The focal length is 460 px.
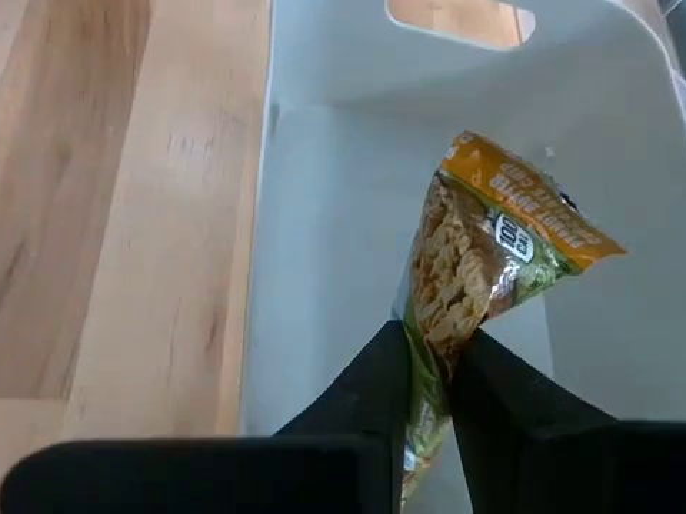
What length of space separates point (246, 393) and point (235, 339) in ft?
0.066

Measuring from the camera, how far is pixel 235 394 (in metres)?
0.161

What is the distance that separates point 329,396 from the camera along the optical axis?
0.068 meters

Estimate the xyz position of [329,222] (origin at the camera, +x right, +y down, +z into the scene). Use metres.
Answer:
(-0.005, -0.014, 0.189)

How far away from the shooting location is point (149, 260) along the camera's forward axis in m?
0.168

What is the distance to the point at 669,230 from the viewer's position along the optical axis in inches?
5.94

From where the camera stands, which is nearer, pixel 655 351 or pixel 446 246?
pixel 446 246

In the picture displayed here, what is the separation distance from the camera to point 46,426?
0.476 feet

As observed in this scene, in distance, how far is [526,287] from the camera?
0.273 feet

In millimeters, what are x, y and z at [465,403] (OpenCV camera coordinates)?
(22, 26, 81)

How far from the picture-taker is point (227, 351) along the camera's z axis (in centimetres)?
16.5

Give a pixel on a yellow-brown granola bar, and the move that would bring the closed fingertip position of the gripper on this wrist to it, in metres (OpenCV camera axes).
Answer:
(489, 257), offset (0.008, -0.019, -0.025)

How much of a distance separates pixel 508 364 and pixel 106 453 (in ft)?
0.201

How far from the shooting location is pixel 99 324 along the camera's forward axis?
0.518 feet

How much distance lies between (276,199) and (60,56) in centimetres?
9.9

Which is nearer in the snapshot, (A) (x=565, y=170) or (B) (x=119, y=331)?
(B) (x=119, y=331)

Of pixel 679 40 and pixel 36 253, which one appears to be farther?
pixel 679 40

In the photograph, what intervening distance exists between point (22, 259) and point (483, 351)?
5.96 inches
